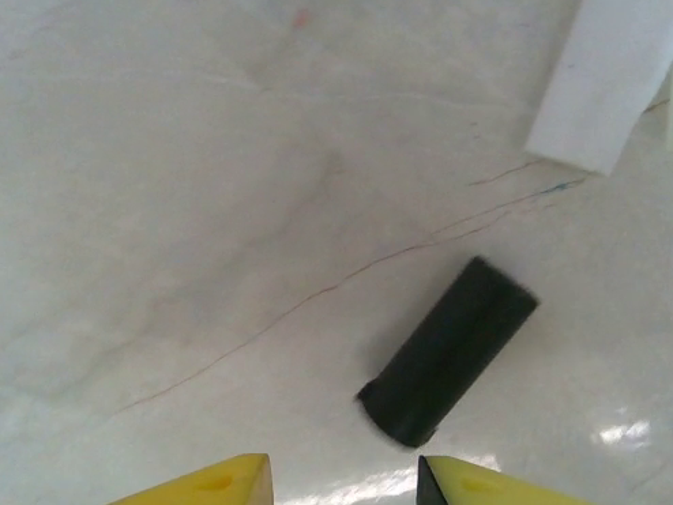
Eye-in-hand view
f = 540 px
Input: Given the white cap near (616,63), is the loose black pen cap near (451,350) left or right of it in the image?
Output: left
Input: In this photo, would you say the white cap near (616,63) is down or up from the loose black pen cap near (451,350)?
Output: up
